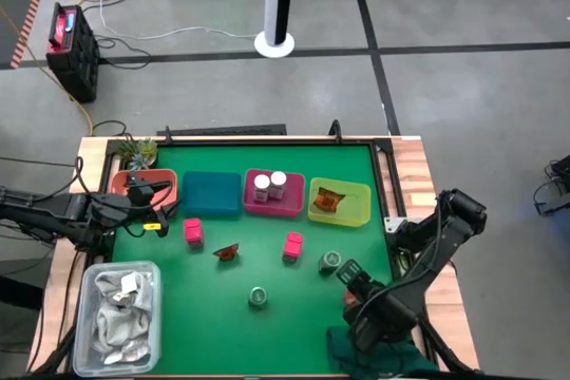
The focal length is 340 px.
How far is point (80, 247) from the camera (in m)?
0.911
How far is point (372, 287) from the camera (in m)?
0.734
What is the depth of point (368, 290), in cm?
72.9
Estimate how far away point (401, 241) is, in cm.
91.2
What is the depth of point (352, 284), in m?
0.775
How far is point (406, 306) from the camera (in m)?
0.583
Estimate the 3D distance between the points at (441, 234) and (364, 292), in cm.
22.0
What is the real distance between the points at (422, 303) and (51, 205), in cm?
76.6
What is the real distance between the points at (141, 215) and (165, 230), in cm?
7.1
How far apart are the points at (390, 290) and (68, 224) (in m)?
0.664
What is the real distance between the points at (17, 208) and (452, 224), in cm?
88.1
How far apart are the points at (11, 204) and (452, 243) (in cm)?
88.9
